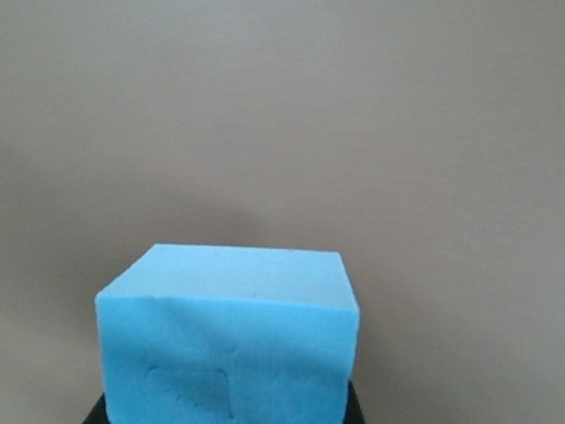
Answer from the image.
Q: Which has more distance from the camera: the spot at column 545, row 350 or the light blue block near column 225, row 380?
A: the spot at column 545, row 350
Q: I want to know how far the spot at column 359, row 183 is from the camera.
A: about 21.4 centimetres
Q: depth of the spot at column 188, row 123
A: about 21.0 centimetres
